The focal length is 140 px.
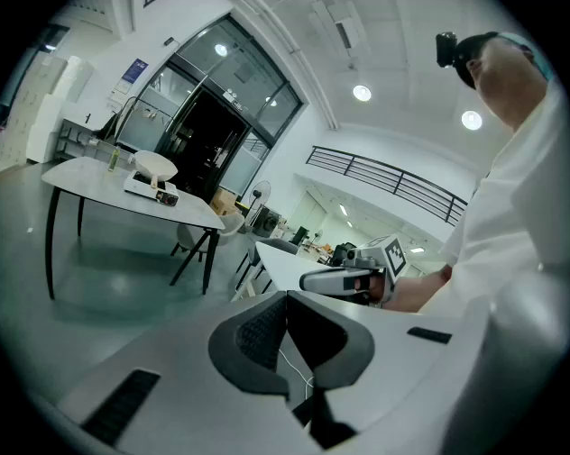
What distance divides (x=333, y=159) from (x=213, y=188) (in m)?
3.486

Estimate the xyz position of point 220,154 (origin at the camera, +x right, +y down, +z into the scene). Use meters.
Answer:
(-1.717, -1.950, 3.185)

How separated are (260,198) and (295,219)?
8.781 ft

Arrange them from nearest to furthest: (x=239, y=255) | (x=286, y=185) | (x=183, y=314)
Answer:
(x=183, y=314), (x=239, y=255), (x=286, y=185)

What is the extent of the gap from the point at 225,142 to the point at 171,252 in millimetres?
3142

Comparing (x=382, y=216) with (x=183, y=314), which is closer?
(x=183, y=314)

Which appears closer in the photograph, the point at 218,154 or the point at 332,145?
the point at 218,154

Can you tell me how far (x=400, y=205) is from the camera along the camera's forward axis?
265.2 cm

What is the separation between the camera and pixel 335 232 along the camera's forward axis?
5806mm

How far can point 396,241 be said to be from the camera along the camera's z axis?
0.685 feet

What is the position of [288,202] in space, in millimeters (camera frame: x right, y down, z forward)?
(111, -900, 4779)

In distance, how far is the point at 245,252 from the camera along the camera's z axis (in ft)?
8.227

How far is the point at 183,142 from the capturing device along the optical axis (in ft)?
7.894

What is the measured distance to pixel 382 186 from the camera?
9.675 feet

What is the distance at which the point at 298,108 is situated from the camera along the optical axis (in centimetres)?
344.2

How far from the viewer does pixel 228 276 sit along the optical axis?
1620 mm

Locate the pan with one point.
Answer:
[152,161]

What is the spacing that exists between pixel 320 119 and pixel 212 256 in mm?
5074
